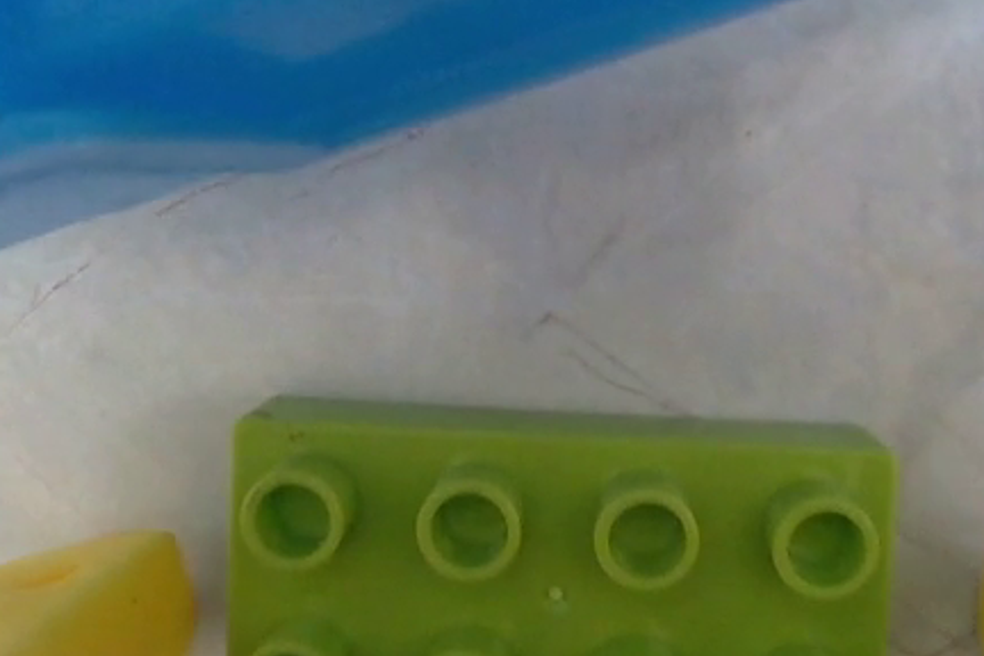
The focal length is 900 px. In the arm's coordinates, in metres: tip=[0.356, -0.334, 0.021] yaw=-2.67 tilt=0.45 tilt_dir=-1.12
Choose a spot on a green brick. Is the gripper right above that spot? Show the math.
Green brick: pixel (563, 581)
Where the gripper would land: (584, 578)
Error right in the image ≈ -0.002 m
Error up in the image ≈ 0.002 m
Image right, in the arm's axes = (cos(yaw), sin(yaw)) = (cos(-2.67), sin(-2.67)) = (-0.891, -0.454)
Image up, in the arm's axes = (-sin(yaw), cos(yaw)) = (0.454, -0.891)
Move = error right × image right + error up × image up = -0.002 × (-0.891, -0.454) + 0.002 × (0.454, -0.891) = (0.003, -0.001) m
New position = tip + move = (0.356, -0.334) + (0.003, -0.001) = (0.359, -0.335) m
Length of the move = √(0.003² + (-0.001)²) = 0.003 m
Lined up (within 0.02 m)? 0.003 < 0.02, so yes
